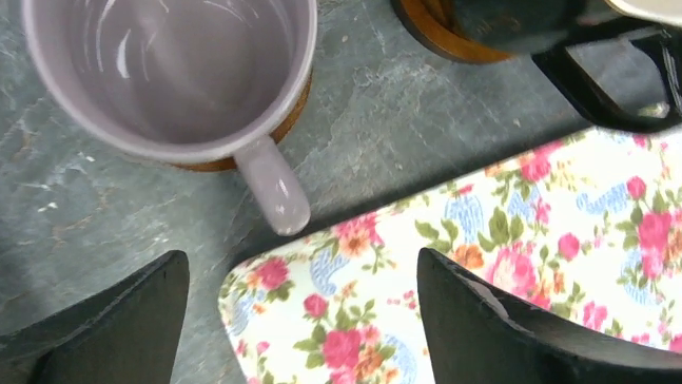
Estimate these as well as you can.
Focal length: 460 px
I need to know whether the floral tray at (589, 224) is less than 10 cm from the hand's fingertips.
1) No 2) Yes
1

